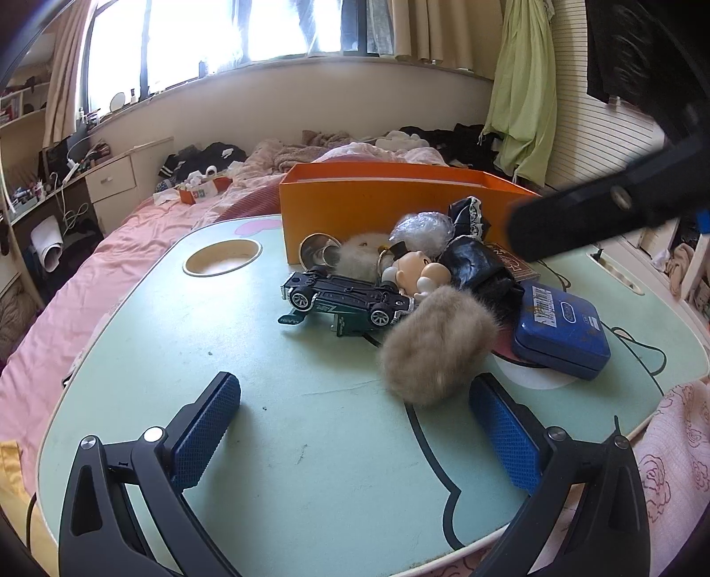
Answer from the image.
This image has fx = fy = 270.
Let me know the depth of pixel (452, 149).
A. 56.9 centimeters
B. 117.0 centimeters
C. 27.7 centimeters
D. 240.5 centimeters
B
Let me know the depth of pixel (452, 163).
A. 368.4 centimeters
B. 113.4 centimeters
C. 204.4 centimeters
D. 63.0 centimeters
B
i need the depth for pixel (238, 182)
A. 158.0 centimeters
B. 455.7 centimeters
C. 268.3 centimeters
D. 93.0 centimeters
D
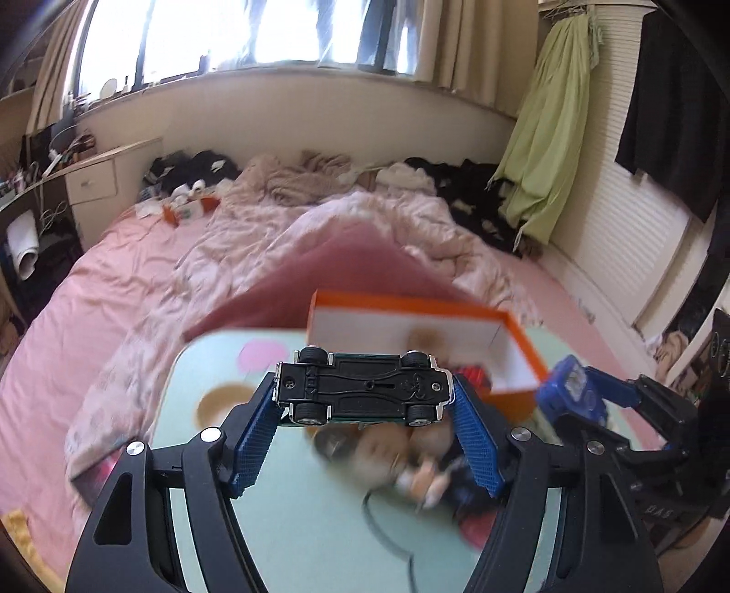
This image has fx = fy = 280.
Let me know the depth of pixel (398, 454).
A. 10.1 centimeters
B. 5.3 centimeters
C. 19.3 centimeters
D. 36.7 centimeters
C
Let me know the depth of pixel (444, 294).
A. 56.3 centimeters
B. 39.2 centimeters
B
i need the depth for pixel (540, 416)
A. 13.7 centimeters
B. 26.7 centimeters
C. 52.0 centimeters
B
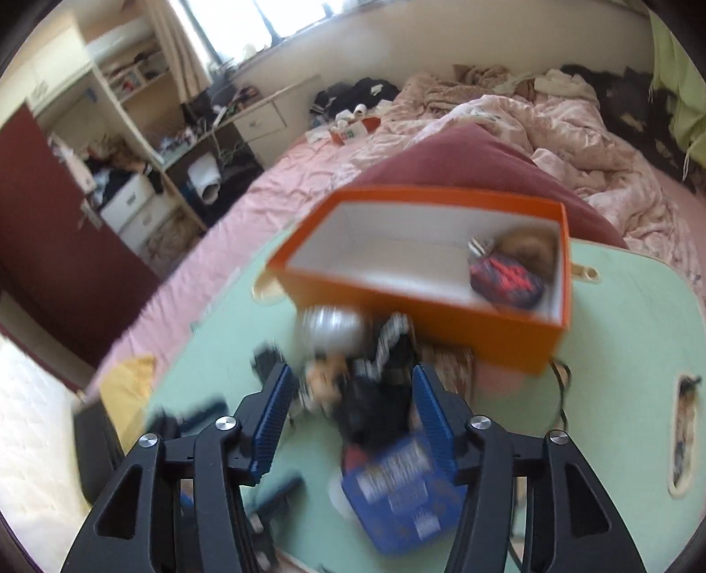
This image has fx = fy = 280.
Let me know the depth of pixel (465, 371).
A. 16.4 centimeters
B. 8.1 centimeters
A
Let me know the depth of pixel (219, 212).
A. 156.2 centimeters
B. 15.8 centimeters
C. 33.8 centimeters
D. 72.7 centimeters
A
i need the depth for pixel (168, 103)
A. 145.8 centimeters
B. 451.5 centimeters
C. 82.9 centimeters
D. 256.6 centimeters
A
